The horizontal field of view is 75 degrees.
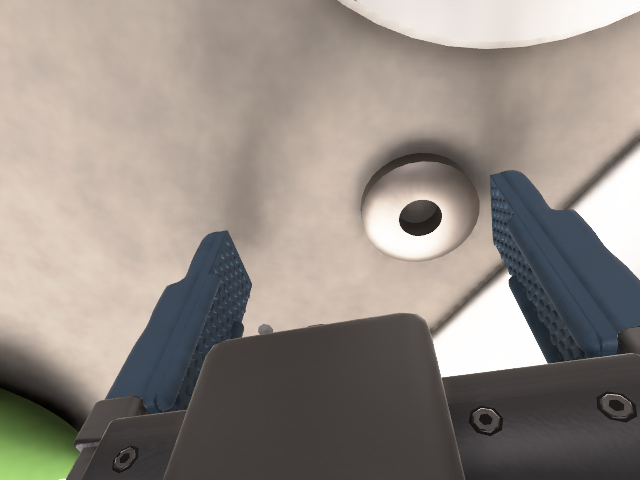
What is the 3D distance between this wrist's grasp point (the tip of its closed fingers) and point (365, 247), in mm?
21

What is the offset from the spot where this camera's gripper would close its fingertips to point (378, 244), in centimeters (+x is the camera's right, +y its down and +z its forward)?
(0.8, 0.4, 0.8)

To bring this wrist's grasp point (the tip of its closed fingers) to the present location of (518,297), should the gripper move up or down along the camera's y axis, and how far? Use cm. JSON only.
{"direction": "down", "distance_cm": 1.9}

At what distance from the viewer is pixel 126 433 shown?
0.257ft

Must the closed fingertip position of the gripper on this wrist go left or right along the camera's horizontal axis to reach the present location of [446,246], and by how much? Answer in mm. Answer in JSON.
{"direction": "right", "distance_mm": 35}

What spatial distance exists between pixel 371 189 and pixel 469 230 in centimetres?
4.2

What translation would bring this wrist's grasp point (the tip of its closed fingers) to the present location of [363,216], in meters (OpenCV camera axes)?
(0.002, -0.007, 0.002)

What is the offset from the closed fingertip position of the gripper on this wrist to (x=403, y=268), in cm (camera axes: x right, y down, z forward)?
(2.2, 1.4, 2.5)

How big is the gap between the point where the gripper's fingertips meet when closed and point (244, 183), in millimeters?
49

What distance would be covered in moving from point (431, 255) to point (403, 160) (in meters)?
0.04

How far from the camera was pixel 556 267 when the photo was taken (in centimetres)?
9.8

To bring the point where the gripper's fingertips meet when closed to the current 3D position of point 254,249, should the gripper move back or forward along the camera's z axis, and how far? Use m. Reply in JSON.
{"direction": "forward", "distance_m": 0.023}

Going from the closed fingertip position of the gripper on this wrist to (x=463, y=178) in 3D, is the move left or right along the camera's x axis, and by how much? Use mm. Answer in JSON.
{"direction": "right", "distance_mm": 36}

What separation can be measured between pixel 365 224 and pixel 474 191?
41 millimetres

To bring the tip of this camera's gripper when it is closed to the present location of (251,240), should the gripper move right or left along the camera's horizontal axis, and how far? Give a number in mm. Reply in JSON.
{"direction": "left", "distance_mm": 44}

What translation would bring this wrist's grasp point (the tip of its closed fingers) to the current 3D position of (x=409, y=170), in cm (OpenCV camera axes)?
(1.7, -2.2, -1.0)

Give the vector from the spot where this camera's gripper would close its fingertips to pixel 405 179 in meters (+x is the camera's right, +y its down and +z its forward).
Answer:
(0.016, -0.019, -0.009)

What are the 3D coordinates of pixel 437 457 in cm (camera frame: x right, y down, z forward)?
(1.1, 2.0, 3.9)

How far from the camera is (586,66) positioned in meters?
0.13

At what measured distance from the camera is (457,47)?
0.13 metres
